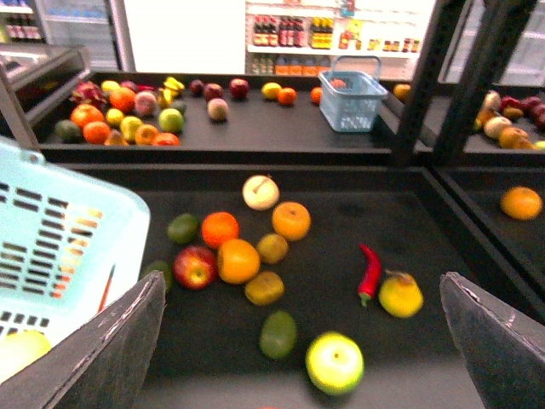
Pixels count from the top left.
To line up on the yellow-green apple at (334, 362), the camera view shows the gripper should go down.
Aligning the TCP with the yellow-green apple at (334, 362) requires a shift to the right.
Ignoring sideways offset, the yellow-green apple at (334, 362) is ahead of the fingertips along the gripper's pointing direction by 0.24 m.
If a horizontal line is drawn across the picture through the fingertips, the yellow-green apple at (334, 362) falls below it.
